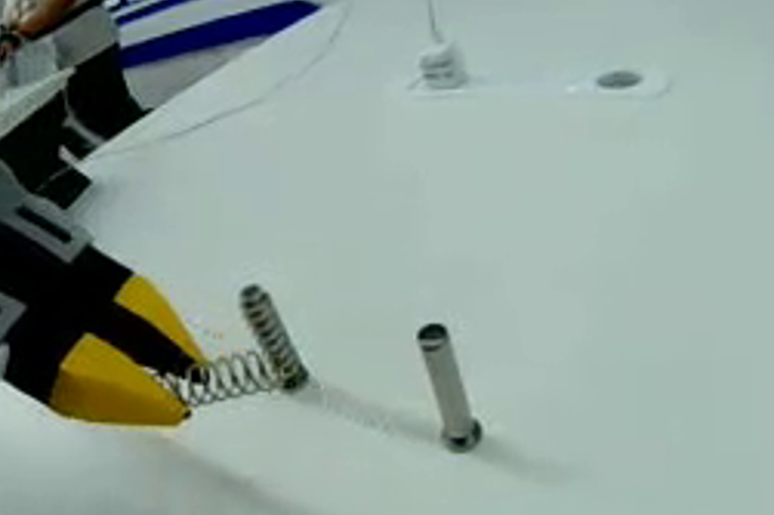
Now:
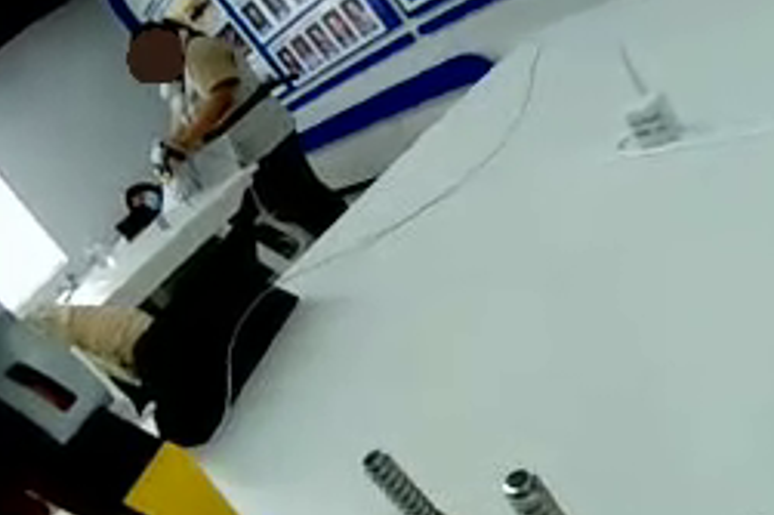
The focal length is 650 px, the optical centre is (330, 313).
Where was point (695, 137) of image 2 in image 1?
[478, 86]
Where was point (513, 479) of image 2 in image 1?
[247, 291]
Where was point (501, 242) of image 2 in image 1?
[283, 147]
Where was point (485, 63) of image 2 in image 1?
[312, 7]
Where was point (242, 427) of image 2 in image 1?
hidden
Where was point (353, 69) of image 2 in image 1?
out of view
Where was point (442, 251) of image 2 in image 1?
[229, 150]
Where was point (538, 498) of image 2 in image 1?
[265, 309]
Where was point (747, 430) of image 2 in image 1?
[458, 297]
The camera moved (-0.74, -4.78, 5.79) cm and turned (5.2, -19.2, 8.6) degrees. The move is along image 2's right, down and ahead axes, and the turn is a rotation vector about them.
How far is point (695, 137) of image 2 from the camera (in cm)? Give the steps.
In image 1: (478, 86)
Lens distortion: too large to triangulate
Estimated depth: about 45.3 cm
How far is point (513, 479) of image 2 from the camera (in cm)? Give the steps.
In image 1: (247, 291)
Lens distortion: too large to triangulate
Estimated depth: about 23.4 cm
